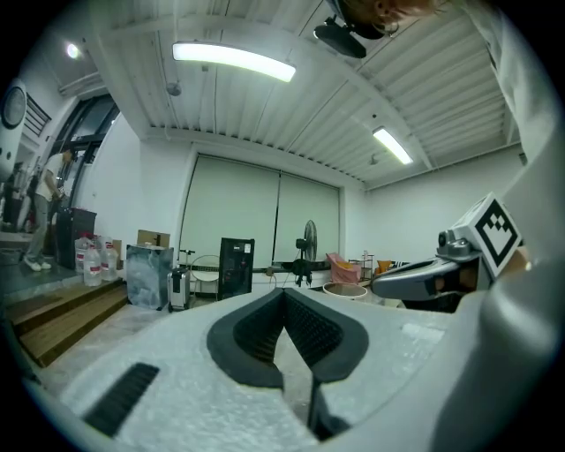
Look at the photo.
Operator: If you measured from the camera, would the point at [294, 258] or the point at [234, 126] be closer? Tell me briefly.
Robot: The point at [234, 126].
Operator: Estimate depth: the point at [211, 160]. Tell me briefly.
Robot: 243 centimeters or so.
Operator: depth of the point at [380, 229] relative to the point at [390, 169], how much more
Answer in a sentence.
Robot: That's about 47 centimeters.
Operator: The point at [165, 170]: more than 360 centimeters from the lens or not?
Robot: No
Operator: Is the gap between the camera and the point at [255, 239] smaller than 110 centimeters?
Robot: No
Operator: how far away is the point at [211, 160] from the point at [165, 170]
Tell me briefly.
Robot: 93 centimeters
